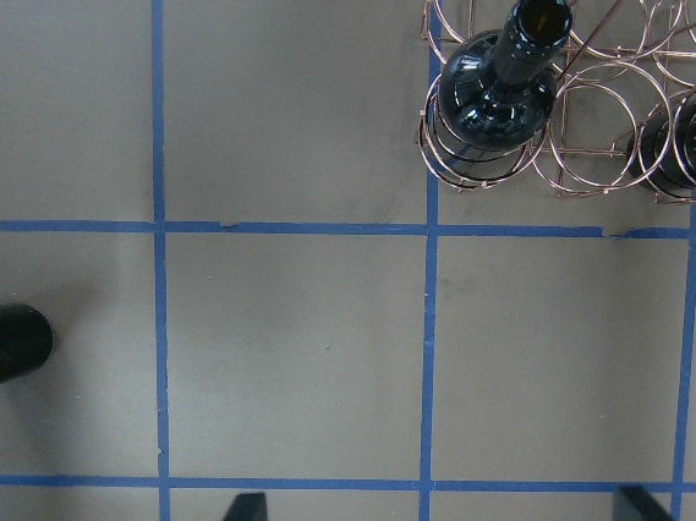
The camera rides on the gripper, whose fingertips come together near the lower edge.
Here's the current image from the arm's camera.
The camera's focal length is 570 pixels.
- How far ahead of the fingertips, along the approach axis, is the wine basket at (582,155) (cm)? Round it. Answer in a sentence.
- The approach-axis offset between the TCP and the wine basket at (582,155) is 36cm.
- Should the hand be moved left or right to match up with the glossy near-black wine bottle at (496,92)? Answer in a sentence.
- Horizontally, the glossy near-black wine bottle at (496,92) is offset from the gripper to the right.
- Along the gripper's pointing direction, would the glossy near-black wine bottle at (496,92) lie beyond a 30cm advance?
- No
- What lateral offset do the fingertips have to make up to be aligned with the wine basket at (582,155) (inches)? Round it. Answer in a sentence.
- I need to move sideways to line up with the wine basket at (582,155), and the move is 6in to the right.
